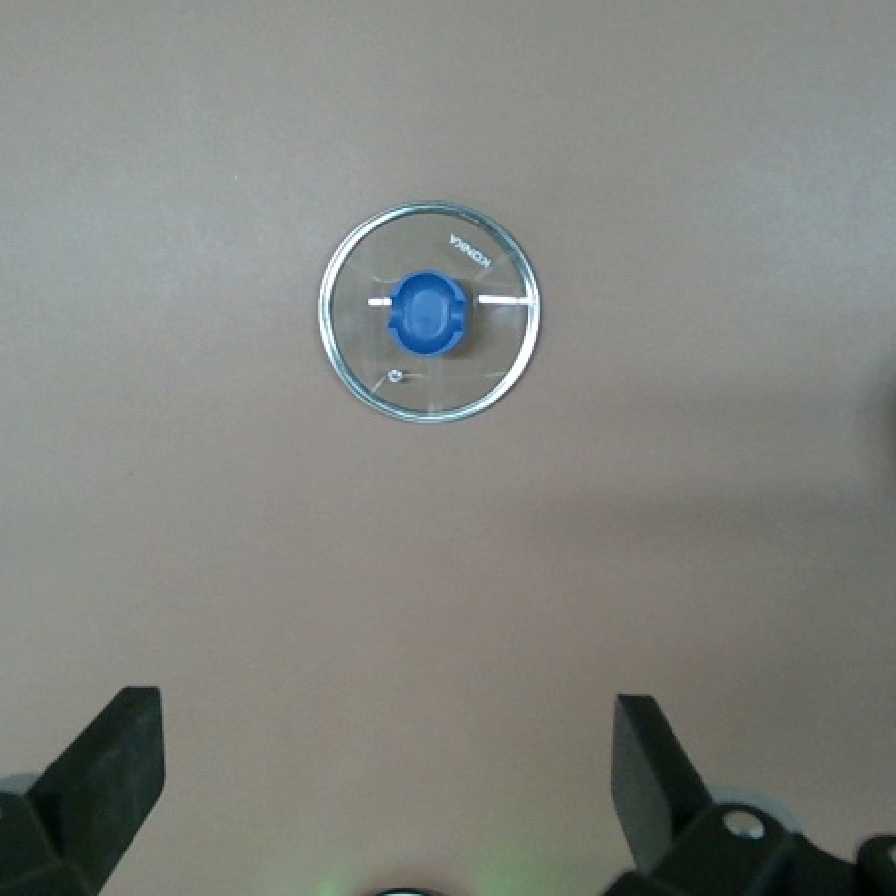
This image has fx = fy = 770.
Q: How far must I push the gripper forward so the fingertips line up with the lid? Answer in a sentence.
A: Only counting the approach direction, the lid is forward of the fingertip plane by 39.4 cm.
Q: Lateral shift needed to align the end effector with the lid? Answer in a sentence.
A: Compared with the fingertips, the lid sits off to the side by 0.6 cm to the right.
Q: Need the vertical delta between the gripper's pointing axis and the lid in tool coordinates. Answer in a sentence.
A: For the arm to point straight at the lid, its up/down shift in the gripper's own frame is 12.3 cm up.
